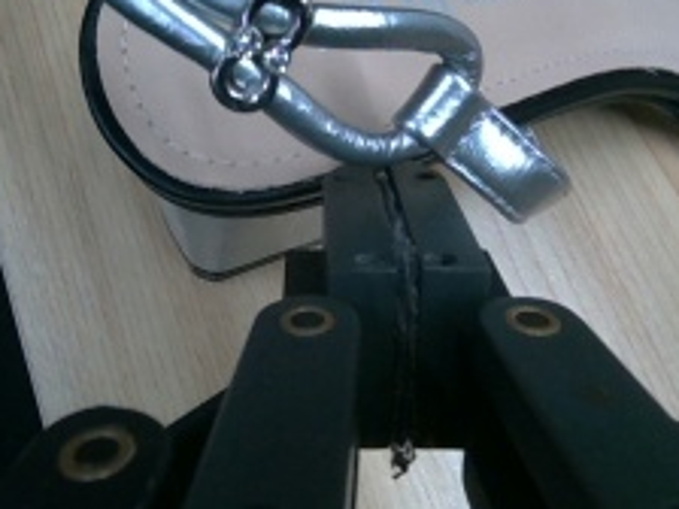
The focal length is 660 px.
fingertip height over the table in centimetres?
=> approximately 4.0 centimetres
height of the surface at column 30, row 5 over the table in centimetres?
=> approximately 0.0 centimetres
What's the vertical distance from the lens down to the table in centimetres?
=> approximately 14.8 centimetres
